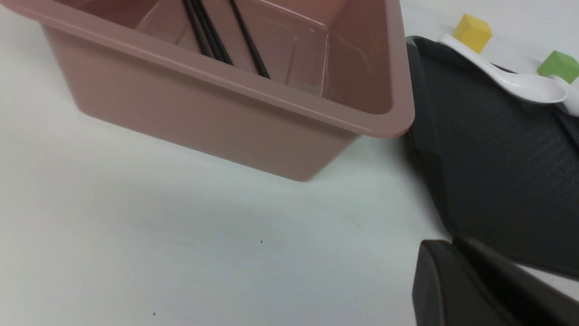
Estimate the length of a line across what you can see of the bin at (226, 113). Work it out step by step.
Real size ≈ 19.8 cm
Opposite edges: (69, 90), (411, 90)
Apparent size = 411 − 69 = 342 px
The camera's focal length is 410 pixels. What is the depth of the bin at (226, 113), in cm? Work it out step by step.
Distance from the camera = focal length × real size / apparent size = 410 × 19.8 / 342 = 23.7 cm
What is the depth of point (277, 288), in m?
0.23
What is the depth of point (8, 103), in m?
0.25
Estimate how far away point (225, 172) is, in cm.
26.9
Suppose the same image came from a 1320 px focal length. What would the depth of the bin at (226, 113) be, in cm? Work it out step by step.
Distance from the camera = focal length × real size / apparent size = 1320 × 19.8 / 342 = 76.4 cm
